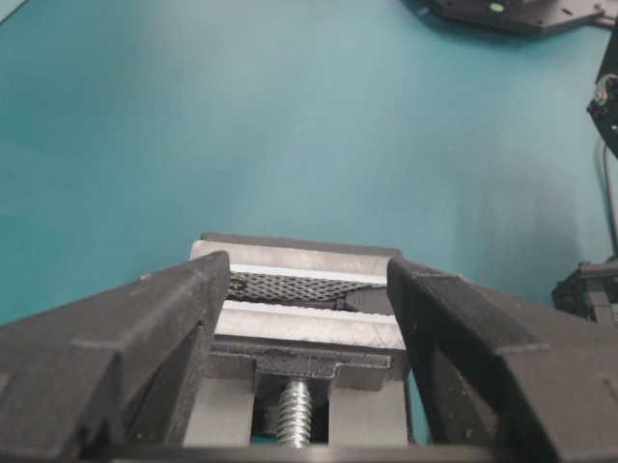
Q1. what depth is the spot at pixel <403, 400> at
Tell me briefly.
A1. Roughly 280 millimetres.

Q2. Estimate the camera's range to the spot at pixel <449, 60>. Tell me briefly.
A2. 527 millimetres or so.

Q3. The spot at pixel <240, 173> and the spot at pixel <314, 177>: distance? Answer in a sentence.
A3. I get 50 millimetres.

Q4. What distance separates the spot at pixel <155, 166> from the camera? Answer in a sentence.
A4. That's 411 millimetres.

